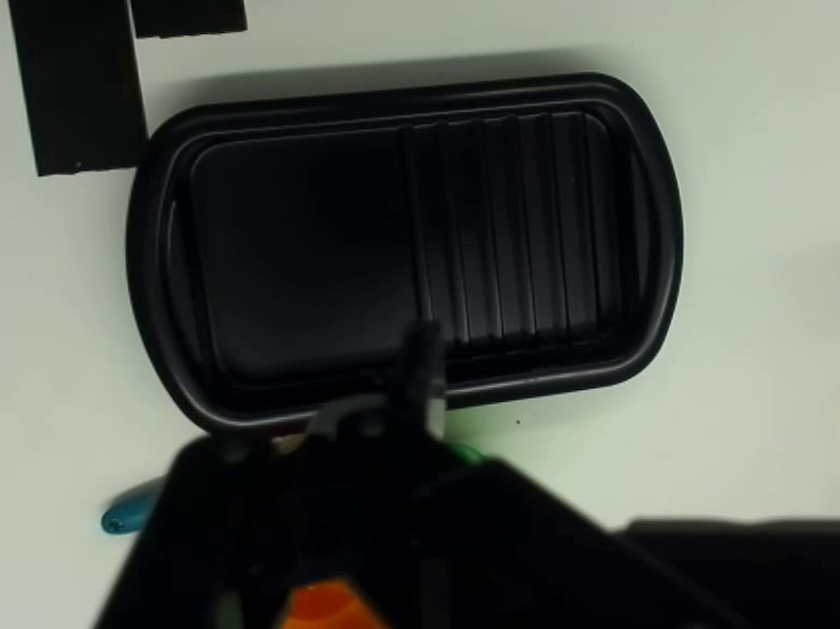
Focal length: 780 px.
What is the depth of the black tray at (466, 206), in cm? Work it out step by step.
True size ≈ 26.2 cm
Edges: (129, 278), (681, 232)
Size in pixels = √((681 - 129)² + (278 - 232)²) = 554 px
Distance = focal length · true size / size in pixels = 780 · 26.2 / 554 = 36.9 cm
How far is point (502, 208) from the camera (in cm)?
39.3
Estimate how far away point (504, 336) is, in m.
0.402
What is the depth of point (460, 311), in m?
0.396
